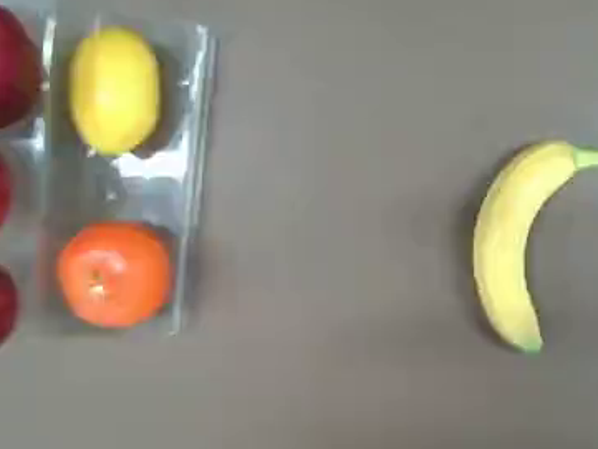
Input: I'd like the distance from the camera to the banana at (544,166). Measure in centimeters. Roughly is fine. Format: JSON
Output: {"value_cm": 48}
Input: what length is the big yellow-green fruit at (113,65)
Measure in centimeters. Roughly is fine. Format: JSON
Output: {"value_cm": 8}
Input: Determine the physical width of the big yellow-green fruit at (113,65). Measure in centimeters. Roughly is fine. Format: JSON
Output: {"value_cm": 6}
